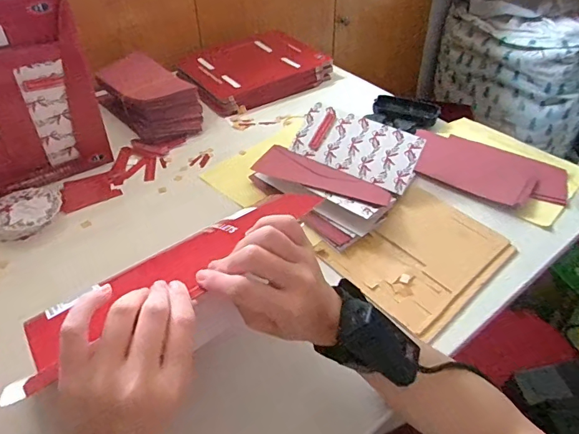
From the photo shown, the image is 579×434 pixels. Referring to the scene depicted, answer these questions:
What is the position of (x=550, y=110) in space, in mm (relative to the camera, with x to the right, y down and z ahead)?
(823, -336, 1313)

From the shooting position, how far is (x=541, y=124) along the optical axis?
134.8 centimetres

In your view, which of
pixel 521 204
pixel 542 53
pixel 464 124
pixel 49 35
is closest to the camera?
pixel 49 35

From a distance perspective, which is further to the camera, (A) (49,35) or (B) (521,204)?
(B) (521,204)

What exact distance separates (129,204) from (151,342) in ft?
1.191

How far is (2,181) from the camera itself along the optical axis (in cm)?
57.5

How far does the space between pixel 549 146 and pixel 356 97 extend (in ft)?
3.165

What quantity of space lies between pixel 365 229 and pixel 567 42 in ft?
3.509

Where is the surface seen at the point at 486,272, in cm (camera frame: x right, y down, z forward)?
(22.8, 6.3, 49.9)

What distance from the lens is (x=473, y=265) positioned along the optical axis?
50.4cm

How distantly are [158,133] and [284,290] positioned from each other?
0.472 meters

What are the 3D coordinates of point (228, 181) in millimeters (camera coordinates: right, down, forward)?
(-87, -53, 623)

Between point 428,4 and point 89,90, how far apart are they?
3.922 feet

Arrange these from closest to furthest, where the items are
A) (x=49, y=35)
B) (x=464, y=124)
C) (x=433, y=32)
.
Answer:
(x=49, y=35)
(x=464, y=124)
(x=433, y=32)

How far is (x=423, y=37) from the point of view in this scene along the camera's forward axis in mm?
1420

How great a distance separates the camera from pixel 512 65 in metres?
1.290

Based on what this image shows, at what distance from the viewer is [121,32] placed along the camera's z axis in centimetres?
79.9

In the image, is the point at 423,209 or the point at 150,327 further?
the point at 423,209

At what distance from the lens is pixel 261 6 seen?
0.950 m

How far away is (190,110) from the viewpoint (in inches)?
27.87

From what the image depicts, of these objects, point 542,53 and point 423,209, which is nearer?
point 423,209

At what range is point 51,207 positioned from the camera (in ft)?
1.787

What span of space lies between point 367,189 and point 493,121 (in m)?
1.074
